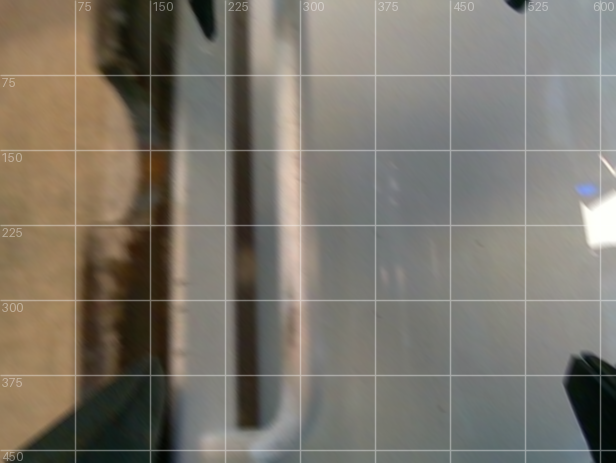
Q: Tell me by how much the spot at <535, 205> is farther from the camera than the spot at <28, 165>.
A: 4.3 centimetres
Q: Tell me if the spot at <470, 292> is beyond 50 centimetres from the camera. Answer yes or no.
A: No
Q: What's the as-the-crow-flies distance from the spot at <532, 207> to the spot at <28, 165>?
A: 24.8 centimetres
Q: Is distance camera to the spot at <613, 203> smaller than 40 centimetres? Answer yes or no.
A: Yes
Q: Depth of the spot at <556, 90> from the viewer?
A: 27.8 centimetres
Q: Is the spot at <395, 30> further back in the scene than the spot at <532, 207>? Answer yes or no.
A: Yes
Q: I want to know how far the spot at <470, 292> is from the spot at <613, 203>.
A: 8.4 centimetres
